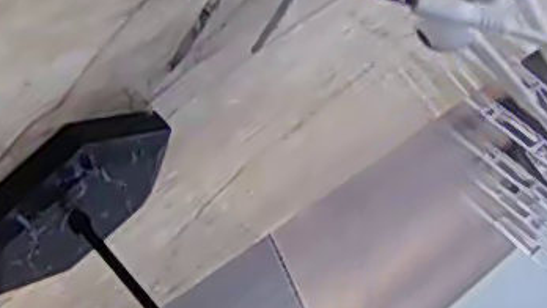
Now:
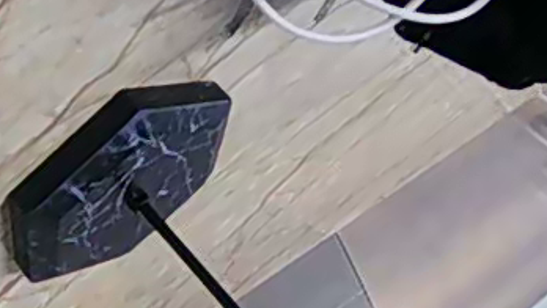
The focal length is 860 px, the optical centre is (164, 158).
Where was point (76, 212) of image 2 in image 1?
[21, 238]
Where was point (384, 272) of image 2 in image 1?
[313, 272]
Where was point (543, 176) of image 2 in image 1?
[465, 179]
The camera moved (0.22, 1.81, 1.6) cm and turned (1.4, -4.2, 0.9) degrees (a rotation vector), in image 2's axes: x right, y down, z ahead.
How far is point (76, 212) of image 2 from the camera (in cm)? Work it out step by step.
Match in image 1: (21, 238)
Lens distortion: small
Without the rotation = (21, 238) rotated by (-1.4, 4.2, -0.9) degrees = (86, 260)
Parallax in y = 260 - 212 = 48 px
Pixels from centre = 260 - 158 = 102 px
Depth = (focal length * move down - pixels from centre * move ahead) / parallax = (860 * 1.81 - 102 * 1.6) / 48 = (1556.6 - 163.2) / 48 = 1393.4 / 48 = 29.0 cm
